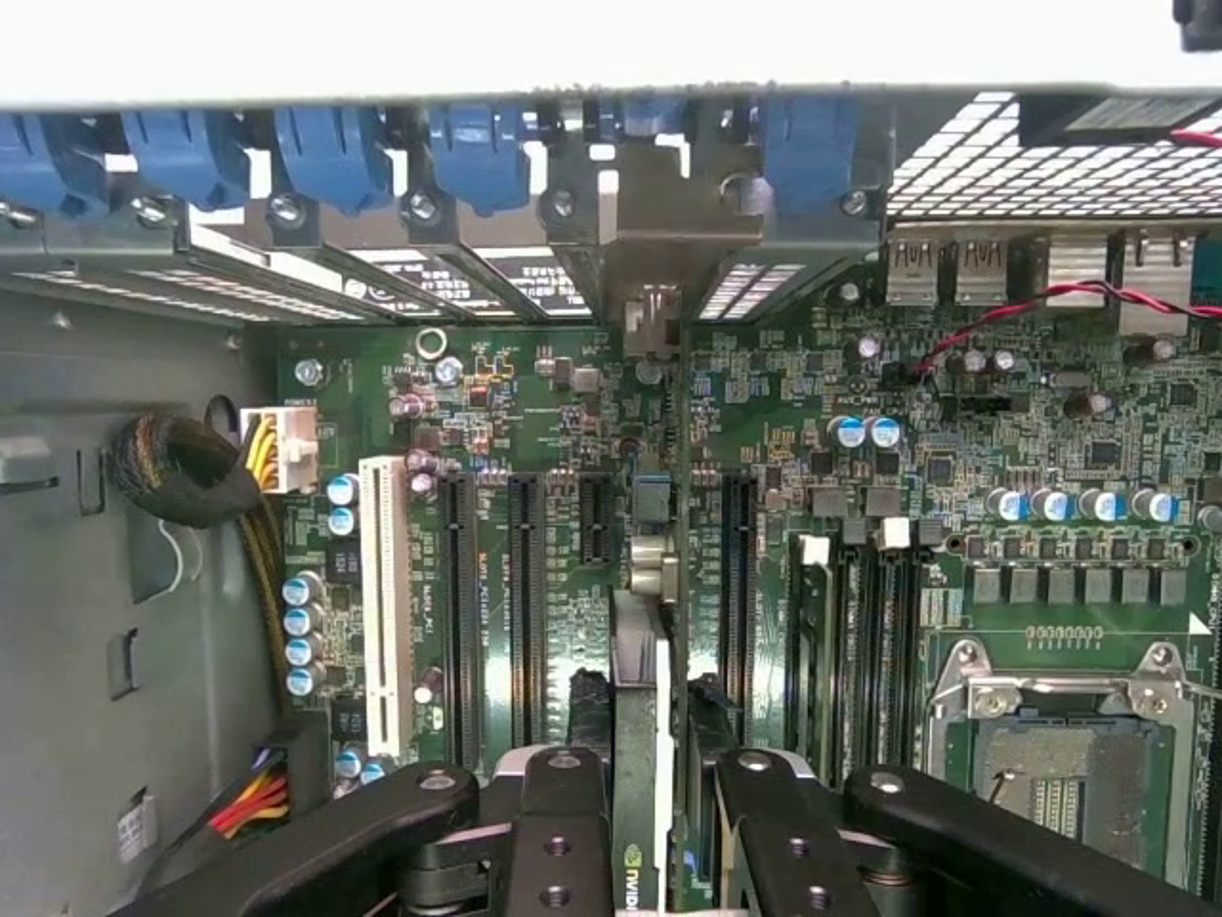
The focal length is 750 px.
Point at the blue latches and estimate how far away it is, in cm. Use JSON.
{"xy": [466, 153], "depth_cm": 9.4}
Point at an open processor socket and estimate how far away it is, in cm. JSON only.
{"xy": [1060, 747], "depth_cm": 21.7}
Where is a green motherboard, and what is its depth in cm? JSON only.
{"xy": [955, 442], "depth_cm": 21.3}
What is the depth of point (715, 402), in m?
0.216
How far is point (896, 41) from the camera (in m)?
0.064
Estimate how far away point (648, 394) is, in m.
0.217
